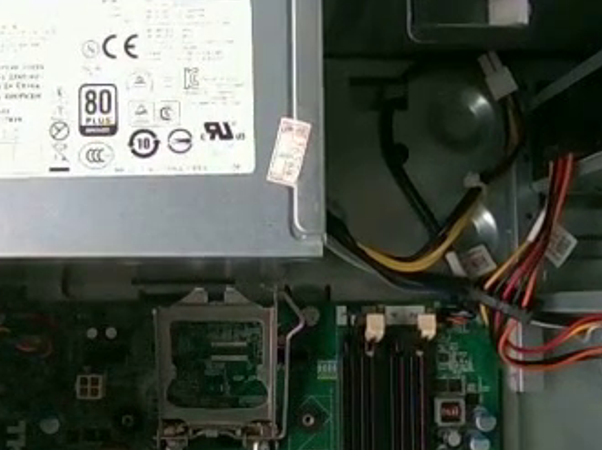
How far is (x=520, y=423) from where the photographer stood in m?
0.318

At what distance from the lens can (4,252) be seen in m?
0.157

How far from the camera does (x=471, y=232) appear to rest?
1.056 ft

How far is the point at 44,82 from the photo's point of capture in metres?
0.162

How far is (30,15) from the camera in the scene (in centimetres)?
16.3

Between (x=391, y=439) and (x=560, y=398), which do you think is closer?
(x=391, y=439)

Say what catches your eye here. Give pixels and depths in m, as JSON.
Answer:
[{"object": "power supply", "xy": [15, 86], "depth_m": 0.161}, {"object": "empty metal-framed socket", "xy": [214, 367], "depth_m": 0.293}]

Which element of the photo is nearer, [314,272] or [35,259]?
[35,259]

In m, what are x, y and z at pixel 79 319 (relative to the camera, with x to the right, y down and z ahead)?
(-0.092, 0.039, 0.291)

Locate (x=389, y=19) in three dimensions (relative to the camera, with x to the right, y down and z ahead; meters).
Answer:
(0.031, -0.073, 0.262)

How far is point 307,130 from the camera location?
0.167m

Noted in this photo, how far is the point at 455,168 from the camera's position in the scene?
328 mm

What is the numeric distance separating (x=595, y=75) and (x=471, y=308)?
3.97 inches

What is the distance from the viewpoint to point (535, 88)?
327mm

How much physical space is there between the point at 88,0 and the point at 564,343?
233 millimetres

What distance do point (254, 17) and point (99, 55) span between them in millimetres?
37

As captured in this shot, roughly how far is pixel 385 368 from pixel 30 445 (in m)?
0.151

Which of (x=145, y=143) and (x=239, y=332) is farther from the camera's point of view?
(x=239, y=332)
